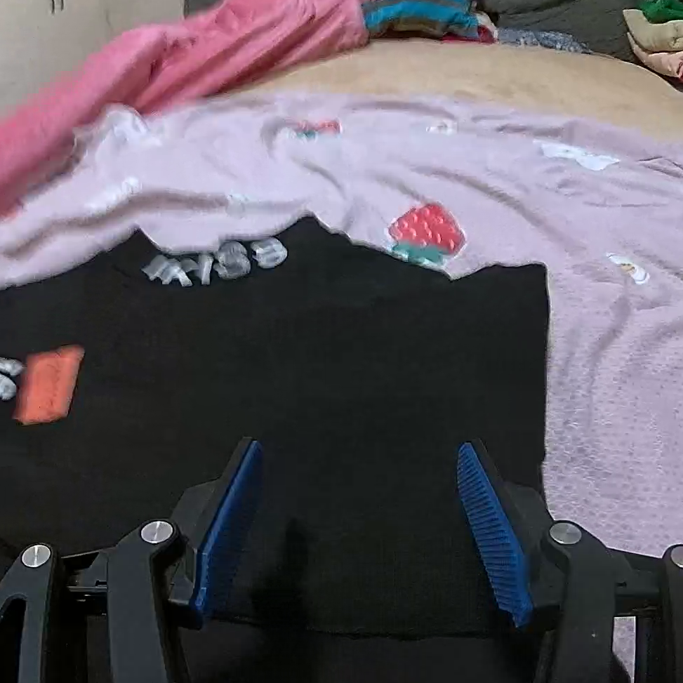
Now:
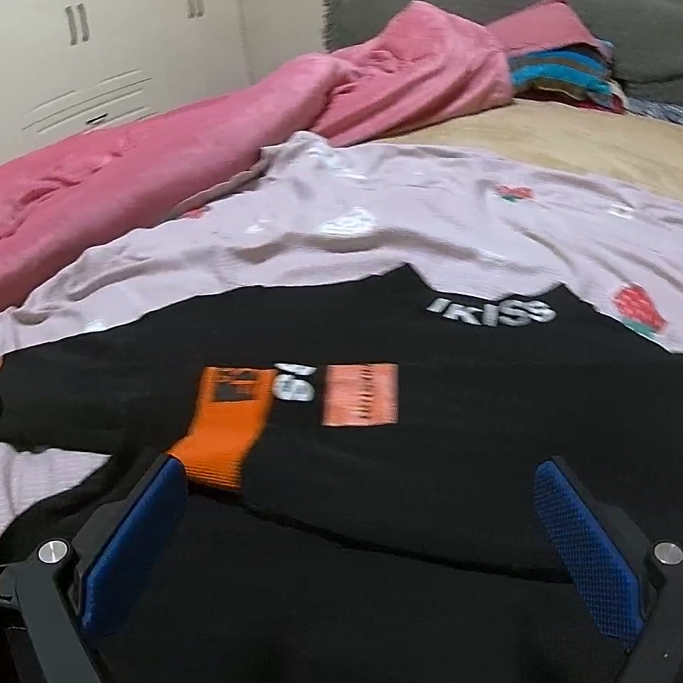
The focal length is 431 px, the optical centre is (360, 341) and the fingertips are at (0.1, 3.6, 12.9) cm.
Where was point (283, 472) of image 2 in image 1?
out of view
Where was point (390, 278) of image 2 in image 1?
[126, 247]
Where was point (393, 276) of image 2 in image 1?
[128, 245]
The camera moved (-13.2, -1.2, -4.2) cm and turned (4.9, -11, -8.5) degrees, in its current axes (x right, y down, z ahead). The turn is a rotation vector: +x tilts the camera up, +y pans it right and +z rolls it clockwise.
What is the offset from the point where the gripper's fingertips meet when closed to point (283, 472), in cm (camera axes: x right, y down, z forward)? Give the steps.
Same point in image 1: out of view, so can't triangulate
Depth by eye ≈ 21.4 cm
Right of the camera ≈ -4.0 cm
Down from the camera ≈ 6.8 cm
From the fingertips = (right, down, depth) - fingertips = (-4.0, 6.8, 21.4) - (0.1, 3.6, 12.9) = (-4.1, 3.2, 8.5) cm
Between the fingers? no
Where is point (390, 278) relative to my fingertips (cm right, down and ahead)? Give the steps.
Same point in image 1: (126, 247)
Lens distortion: too large to triangulate
Depth by eye ≈ 34.0 cm
Right of the camera = (x - centre x) × depth / focal length = (390 - 360) × 34.0 / 431 = 2.4 cm
Down from the camera = (y - centre y) × depth / focal length = (278 - 341) × 34.0 / 431 = -5.0 cm
From the fingertips = (right, down, depth) - fingertips = (2.4, -5.0, 34.0) - (0.1, 3.6, 12.9) = (2.3, -8.6, 21.1) cm
Between the fingers? no
